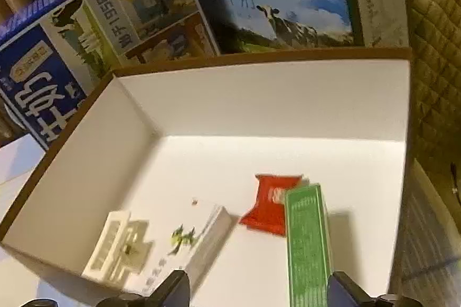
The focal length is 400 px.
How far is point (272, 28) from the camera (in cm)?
46.3
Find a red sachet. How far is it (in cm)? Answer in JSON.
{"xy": [266, 216], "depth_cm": 37.0}
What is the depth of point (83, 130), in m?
0.409
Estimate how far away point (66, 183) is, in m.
0.393
